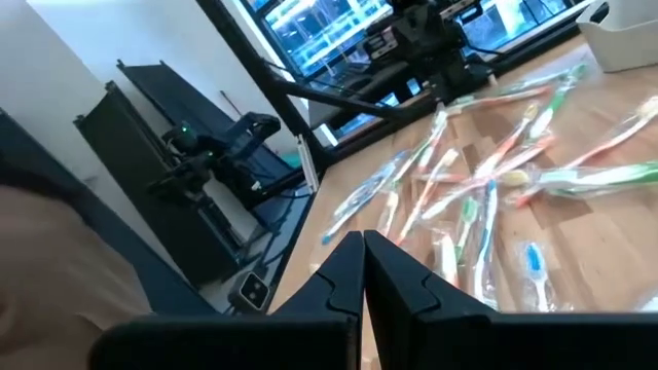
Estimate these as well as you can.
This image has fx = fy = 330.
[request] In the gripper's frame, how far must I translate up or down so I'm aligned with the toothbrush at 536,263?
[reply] 109 millimeters down
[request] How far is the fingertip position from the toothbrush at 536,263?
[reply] 245 millimeters
